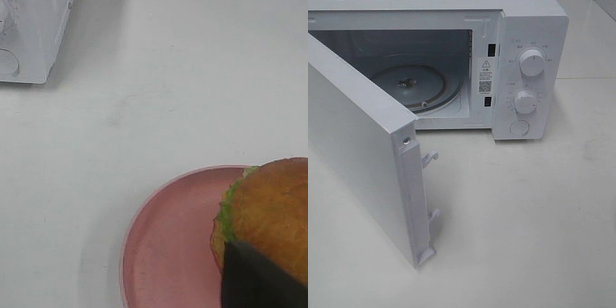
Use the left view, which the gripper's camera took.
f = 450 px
Estimate the straight-line distance from the gripper tips to the burger at x=306, y=227.
22.7 centimetres.
